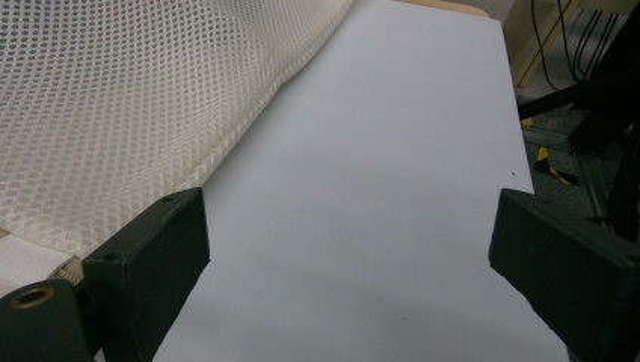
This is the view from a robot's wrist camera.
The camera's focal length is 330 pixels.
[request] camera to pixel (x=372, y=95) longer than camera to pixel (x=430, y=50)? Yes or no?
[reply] no
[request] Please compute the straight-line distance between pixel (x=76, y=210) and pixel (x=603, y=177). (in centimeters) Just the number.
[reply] 134.8
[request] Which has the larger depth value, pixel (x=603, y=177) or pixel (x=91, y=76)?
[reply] pixel (x=603, y=177)
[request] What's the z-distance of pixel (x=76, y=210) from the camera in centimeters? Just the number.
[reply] 13.1
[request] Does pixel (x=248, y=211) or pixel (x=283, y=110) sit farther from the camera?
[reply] pixel (x=283, y=110)
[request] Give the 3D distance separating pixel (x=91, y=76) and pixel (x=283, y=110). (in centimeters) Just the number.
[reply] 10.0
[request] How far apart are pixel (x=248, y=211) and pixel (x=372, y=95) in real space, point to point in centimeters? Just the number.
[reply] 11.7
